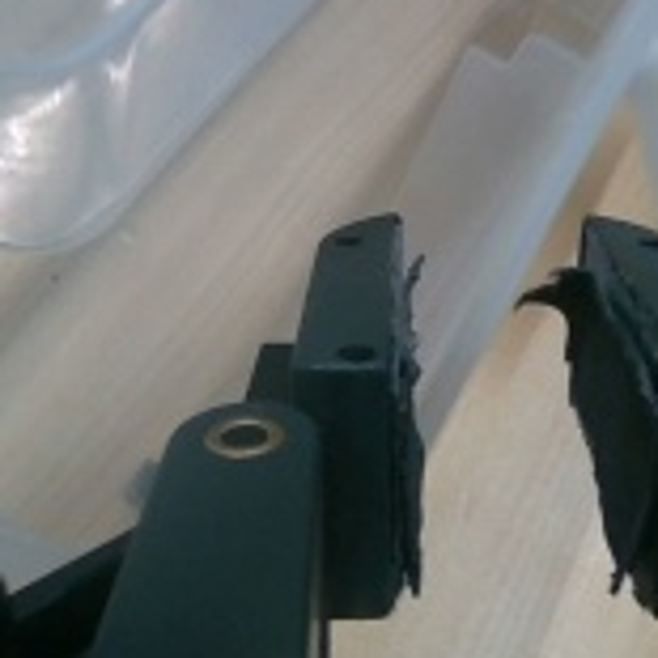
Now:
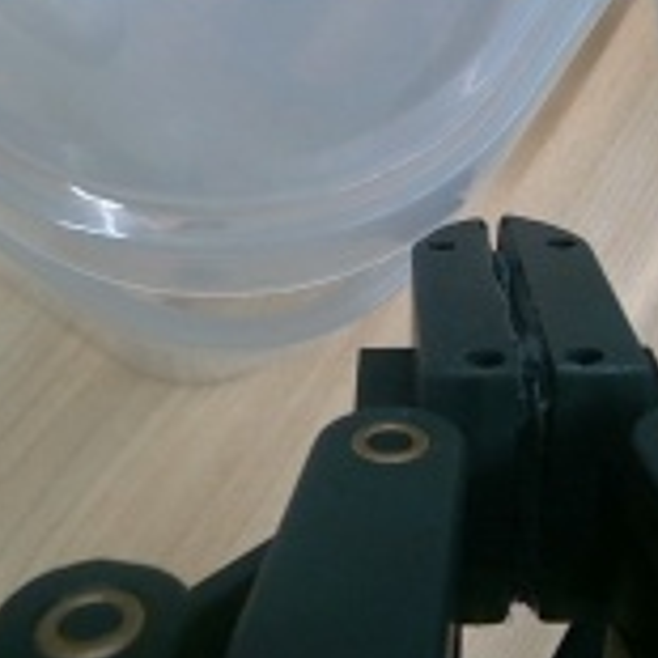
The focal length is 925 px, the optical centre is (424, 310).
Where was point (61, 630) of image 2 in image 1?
on the gripper
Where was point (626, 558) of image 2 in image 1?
on the gripper
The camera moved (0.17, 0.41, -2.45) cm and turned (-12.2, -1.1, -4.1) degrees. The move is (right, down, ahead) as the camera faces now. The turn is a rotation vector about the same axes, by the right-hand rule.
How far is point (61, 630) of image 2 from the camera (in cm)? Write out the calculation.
Same point in image 1: it moves with the camera, so can't triangulate
Depth by eye ≈ 6.0 cm
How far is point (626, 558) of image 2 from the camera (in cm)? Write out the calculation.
Same point in image 1: it moves with the camera, so can't triangulate
Depth by eye ≈ 8.4 cm
